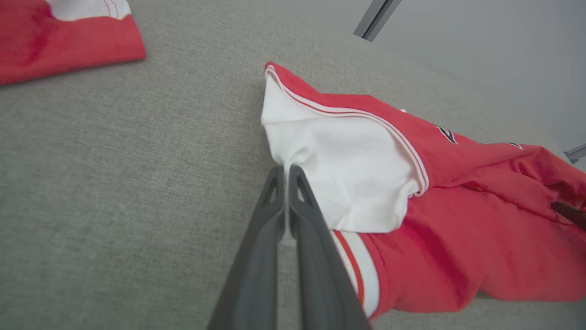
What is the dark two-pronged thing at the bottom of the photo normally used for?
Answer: It is used for grasping and holding objects.
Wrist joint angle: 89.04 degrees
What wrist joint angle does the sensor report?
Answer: 89.04 degrees
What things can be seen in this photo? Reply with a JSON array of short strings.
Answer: ["rumpled red and white garment", "piece of red and white cloth at the top left", "grey textured surface", "dark gripper jaws"]
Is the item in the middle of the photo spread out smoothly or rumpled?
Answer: Rumpled
Determine whether pixel 301,88 or pixel 439,296 is closer to the camera.
Answer: Pixel 439,296.
Find the depth of the point at 338,174. Roughly is fine.
Answer: 14 cm.
Would you say pixel 138,97 lies more than 10 cm from where the camera is?
Answer: Yes.
